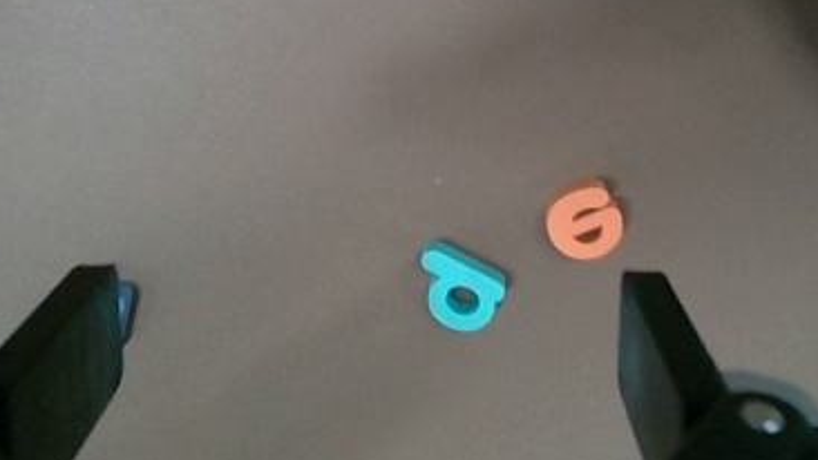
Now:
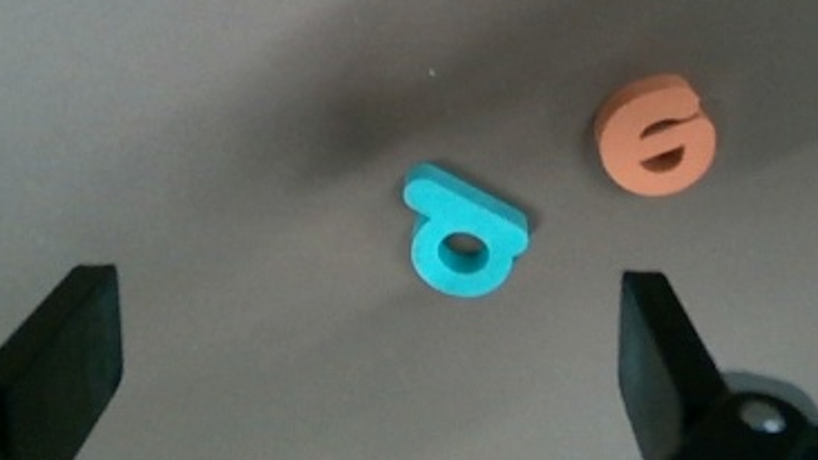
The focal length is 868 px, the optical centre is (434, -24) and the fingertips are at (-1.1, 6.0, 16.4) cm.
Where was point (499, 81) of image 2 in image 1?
[481, 185]
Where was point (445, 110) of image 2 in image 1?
[447, 205]
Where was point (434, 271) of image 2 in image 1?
[443, 313]
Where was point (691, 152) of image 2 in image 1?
[607, 230]
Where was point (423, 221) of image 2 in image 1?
[435, 279]
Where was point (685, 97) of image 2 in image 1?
[600, 193]
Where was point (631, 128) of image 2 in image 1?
[567, 214]
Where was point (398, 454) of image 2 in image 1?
[423, 449]
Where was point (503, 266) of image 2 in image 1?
[490, 310]
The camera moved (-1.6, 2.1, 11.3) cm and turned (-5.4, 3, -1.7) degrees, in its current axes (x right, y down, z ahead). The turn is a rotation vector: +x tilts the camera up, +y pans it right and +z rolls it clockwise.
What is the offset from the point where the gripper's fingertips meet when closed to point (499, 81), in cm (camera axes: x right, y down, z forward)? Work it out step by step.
Match in image 1: (481, 185)
Lens distortion: small
With the camera's turn undone = (481, 185) rotated by (5.4, -3, 1.7) degrees = (430, 101)
Disparity in x = 430 - 499 = -69 px
Pixels from centre = 430 - 434 = -4 px
Depth = (focal length * move right - pixels from centre * move ahead) / disparity = (868 * (-1.6) - (-4) * 11.3) / (-69) = (-1388.8 - (-45.2)) / (-69) = -1343.6 / (-69) = 19.5 cm
Right of the camera = (x - centre x) * depth / focal length = (499 - 434) * 19.5 / 868 = 1.5 cm
Down from the camera = (y - centre y) * depth / focal length = (81 - (-24)) * 19.5 / 868 = 2.4 cm
From the fingertips = (right, down, depth) - fingertips = (1.5, 2.4, 19.5) - (-1.1, 6.0, 16.4) = (2.6, -3.6, 3.1) cm
Between the fingers? no
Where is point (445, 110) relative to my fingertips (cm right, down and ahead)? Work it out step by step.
Match in image 1: (447, 205)
Lens distortion: small
With the camera's turn undone = (447, 205) rotated by (5.4, -3, 1.7) degrees = (396, 119)
Disparity in x = 396 - 445 = -49 px
Pixels from centre = 396 - 434 = -38 px
Depth = (focal length * move right - pixels from centre * move ahead) / disparity = (868 * (-1.6) - (-38) * 11.3) / (-49) = (-1388.8 - (-429.4)) / (-49) = -959.4 / (-49) = 19.6 cm
Right of the camera = (x - centre x) * depth / focal length = (445 - 434) * 19.6 / 868 = 0.2 cm
Down from the camera = (y - centre y) * depth / focal length = (110 - (-24)) * 19.6 / 868 = 3.0 cm
From the fingertips = (right, down, depth) - fingertips = (0.2, 3.0, 19.6) - (-1.1, 6.0, 16.4) = (1.3, -3.0, 3.2) cm
Between the fingers? no
